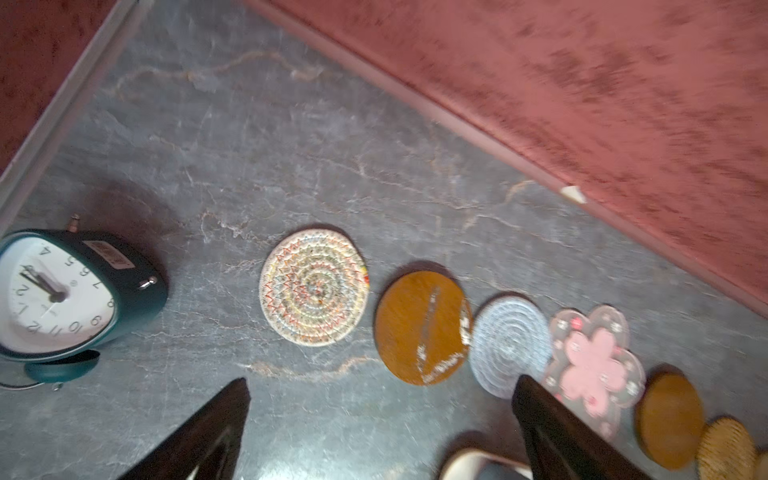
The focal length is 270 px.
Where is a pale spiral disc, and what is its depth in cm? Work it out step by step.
Location: (314, 287)
Opposite edges: (259, 287), (369, 287)
Size in pixels = 369 − 259 = 110 px
True size ≈ 10.7 cm
Depth = focal length × true size ÷ size in pixels = 270 × 10.7 ÷ 110 = 26.3 cm
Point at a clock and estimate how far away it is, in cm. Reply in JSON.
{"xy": [75, 299], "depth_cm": 18.2}
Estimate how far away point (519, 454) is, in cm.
30.7
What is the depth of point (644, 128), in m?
0.253
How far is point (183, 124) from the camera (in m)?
0.260
